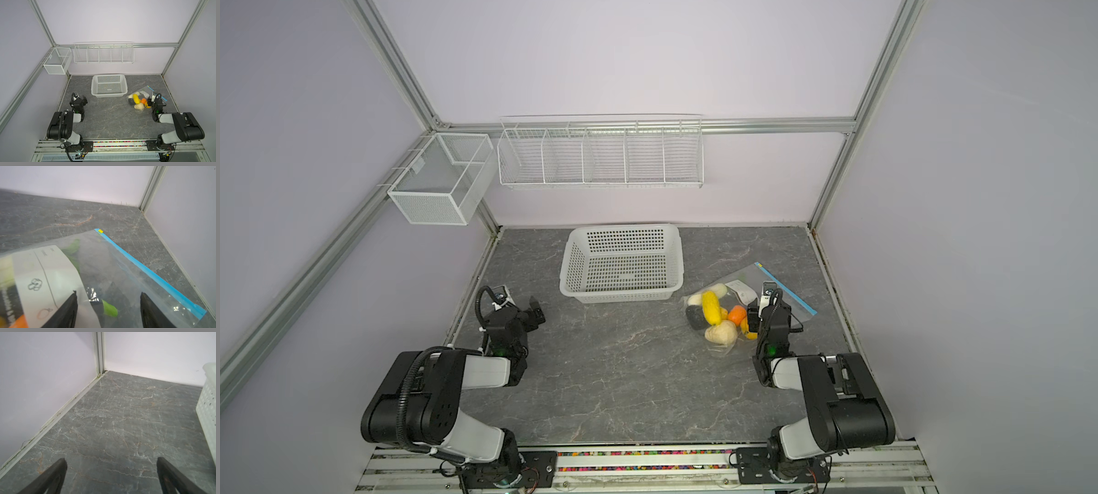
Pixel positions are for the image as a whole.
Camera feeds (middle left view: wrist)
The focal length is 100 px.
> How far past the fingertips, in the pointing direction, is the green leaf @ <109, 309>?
The green leaf @ <109, 309>: 35 millimetres.
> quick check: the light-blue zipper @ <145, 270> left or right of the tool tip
Right!
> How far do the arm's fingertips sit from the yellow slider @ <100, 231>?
Looks like 210 millimetres.
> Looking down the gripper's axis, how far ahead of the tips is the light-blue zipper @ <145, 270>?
That'd be 111 millimetres.
